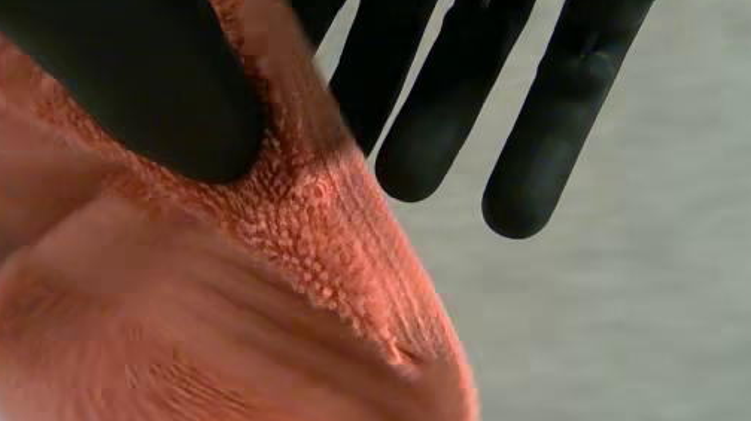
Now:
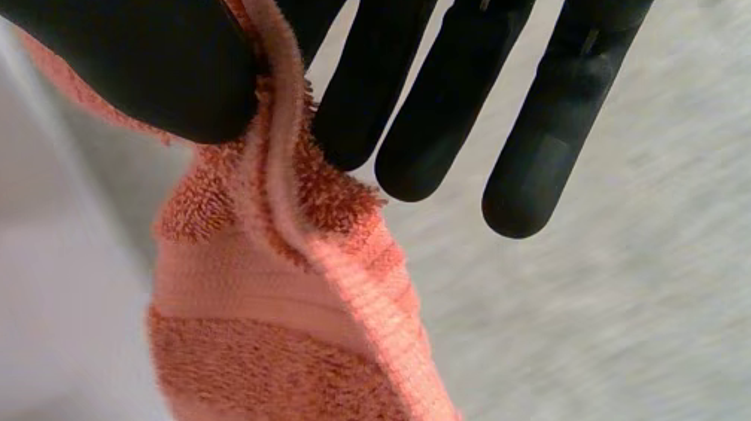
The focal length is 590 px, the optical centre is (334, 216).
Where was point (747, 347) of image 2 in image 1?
[728, 334]
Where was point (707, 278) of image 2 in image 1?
[702, 274]
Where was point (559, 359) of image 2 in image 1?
[565, 324]
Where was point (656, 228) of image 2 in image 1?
[664, 227]
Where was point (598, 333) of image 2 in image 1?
[601, 308]
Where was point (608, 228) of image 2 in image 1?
[623, 222]
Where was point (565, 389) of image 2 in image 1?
[567, 349]
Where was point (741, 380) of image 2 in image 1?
[718, 360]
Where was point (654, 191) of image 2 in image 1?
[668, 195]
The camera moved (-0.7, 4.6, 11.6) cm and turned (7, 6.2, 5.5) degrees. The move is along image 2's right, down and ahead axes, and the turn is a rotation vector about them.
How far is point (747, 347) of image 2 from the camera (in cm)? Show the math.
In image 1: (728, 334)
Lens distortion: small
Without the rotation = (728, 334) rotated by (-7, -6.2, -5.5) degrees = (663, 366)
Shift in x = 663 − 747 = -84 px
Pixels from centre = 663 − 334 = 329 px
Depth = (focal length × move right − pixels from centre × move ahead) ÷ shift = (590 × (-0.7) − 329 × 11.6) ÷ (-84) = (-413 − 3816.4) ÷ (-84) = -4229.4 ÷ (-84) = 50.3 cm
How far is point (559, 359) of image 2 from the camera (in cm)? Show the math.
In image 1: (565, 324)
Lens distortion: small
Without the rotation = (565, 324) rotated by (-7, -6.2, -5.5) degrees = (512, 375)
Shift in x = 512 − 559 = -47 px
Pixels from centre = 512 − 334 = 178 px
Depth = (focal length × move right − pixels from centre × move ahead) ÷ shift = (590 × (-0.7) − 178 × 11.6) ÷ (-47) = (-413 − 2064.8) ÷ (-47) = -2477.8 ÷ (-47) = 52.7 cm
